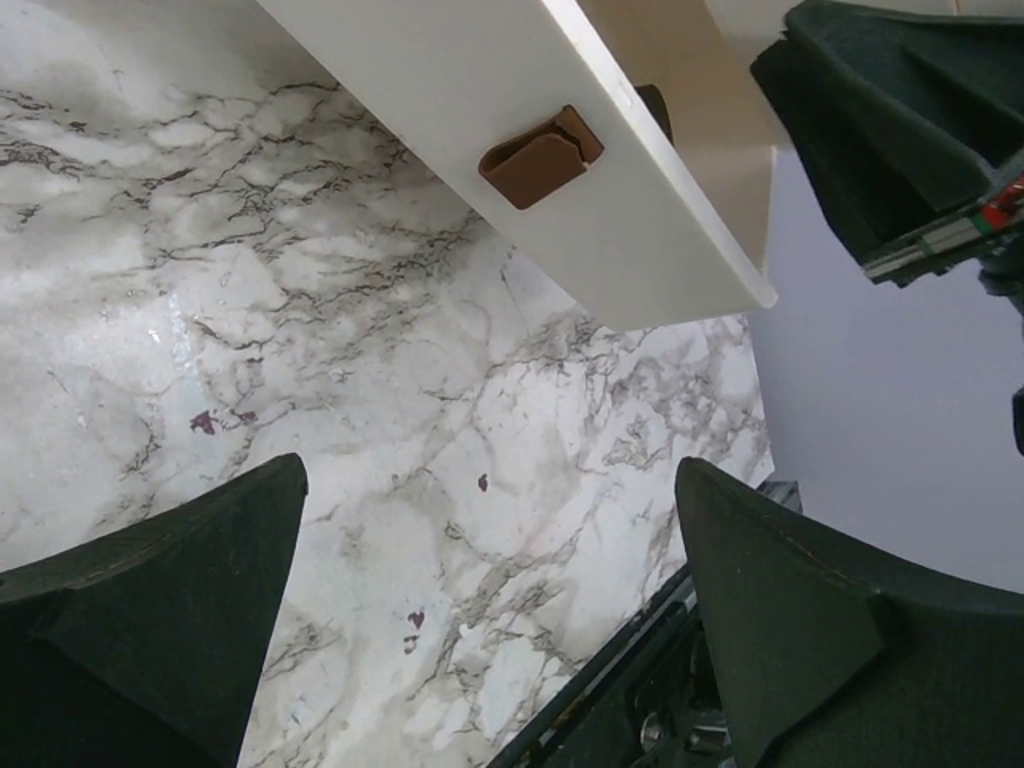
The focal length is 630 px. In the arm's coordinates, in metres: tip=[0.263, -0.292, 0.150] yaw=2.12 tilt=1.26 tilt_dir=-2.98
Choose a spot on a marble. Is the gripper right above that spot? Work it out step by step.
Marble: at (244, 280)
Where the gripper would land: (221, 490)
Gap right in the image ≈ -0.001 m
Gap up in the image ≈ 0.083 m
Image right, in the arm's axes = (cos(yaw), sin(yaw)) = (cos(2.12), sin(2.12)) = (-0.522, 0.853)
Image up, in the arm's axes = (-sin(yaw), cos(yaw)) = (-0.853, -0.522)
Move = gap right · image right + gap up · image up = -0.001 · (-0.522, 0.853) + 0.083 · (-0.853, -0.522) = (-0.070, -0.044) m
New position = tip + move = (0.263, -0.292) + (-0.070, -0.044) = (0.193, -0.336) m
Distance to move = √((-0.070)² + (-0.044)²) = 0.083 m
Lined up (within 0.02 m)? 0.083 ≥ 0.02, so no
